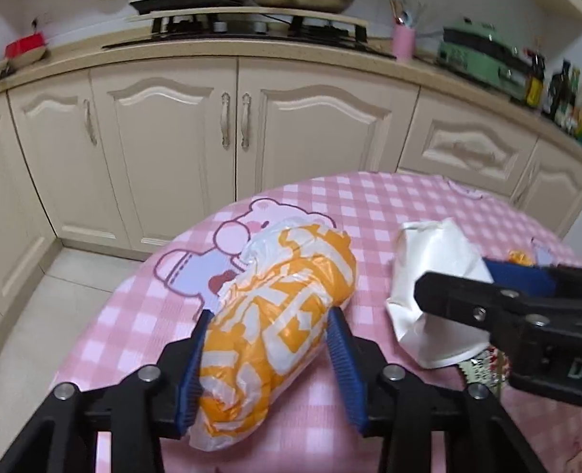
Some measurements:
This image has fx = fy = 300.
Quick one: the point at (442, 60) or the point at (386, 111), which is farther out from the camera? Use a full sentence.
=> In this photo, of the point at (386, 111) and the point at (442, 60), the more distant one is the point at (442, 60).
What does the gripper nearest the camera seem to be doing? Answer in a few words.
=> Grasping a crumpled plastic package
I'm trying to tell which is farther from the camera, the point at (471, 264) or the orange-and-white crumpled plastic bag located at (277, 324). Use a full sentence.
=> Between the point at (471, 264) and the orange-and-white crumpled plastic bag located at (277, 324), the one lying at greater depth is the point at (471, 264).
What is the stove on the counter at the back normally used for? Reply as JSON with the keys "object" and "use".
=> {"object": "stove", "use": "cooking food"}
Ranking the point at (443, 33) and the point at (271, 427) by distance from the camera, which comes out farther? Use a full sentence.
=> Of the point at (443, 33) and the point at (271, 427), the more remote from the camera is the point at (443, 33).
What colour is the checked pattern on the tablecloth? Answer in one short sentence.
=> The checked pattern is pink and white.
